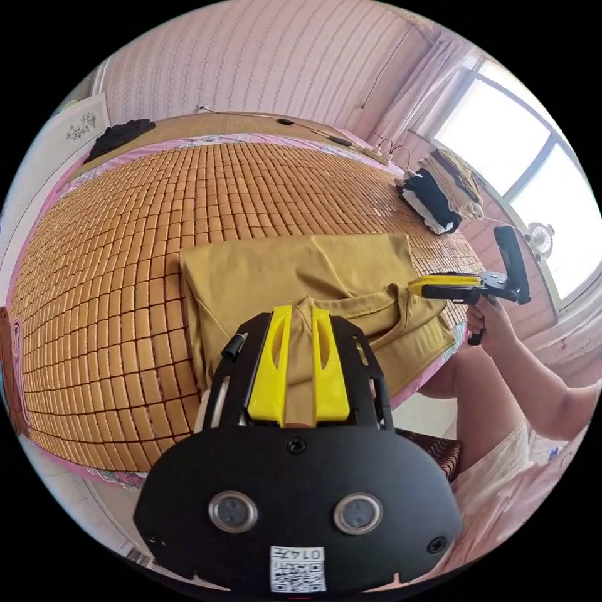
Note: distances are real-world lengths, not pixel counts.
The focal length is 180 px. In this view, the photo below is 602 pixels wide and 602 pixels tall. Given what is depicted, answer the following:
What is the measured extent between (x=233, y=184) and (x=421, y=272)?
1.651ft

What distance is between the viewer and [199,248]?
217mm

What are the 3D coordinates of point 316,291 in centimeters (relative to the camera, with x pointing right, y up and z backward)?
(2.0, 2.2, -26.1)

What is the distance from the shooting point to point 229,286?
0.723 feet

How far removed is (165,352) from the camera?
16.8 centimetres

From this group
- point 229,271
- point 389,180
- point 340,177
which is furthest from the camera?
point 389,180

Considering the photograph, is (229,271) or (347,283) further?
(347,283)

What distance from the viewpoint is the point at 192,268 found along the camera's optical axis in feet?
0.658

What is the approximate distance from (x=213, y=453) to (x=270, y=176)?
1.712 ft

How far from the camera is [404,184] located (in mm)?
580

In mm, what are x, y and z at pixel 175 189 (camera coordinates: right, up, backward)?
(-288, 265, -282)

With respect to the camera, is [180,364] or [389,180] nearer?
[180,364]

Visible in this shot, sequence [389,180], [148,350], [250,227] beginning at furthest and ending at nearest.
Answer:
1. [389,180]
2. [250,227]
3. [148,350]

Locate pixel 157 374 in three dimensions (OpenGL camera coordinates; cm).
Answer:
(-17.0, -7.9, -15.4)

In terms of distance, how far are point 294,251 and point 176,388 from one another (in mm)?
257

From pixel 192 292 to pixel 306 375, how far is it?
17.7 centimetres

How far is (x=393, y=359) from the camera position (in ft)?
0.821

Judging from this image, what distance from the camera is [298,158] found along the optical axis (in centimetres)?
49.3

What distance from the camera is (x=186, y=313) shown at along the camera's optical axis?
0.637 feet

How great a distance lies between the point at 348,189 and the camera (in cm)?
46.7

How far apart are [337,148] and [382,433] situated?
44.18 inches

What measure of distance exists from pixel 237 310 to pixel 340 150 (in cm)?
103.1

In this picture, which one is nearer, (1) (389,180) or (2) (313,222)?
(2) (313,222)
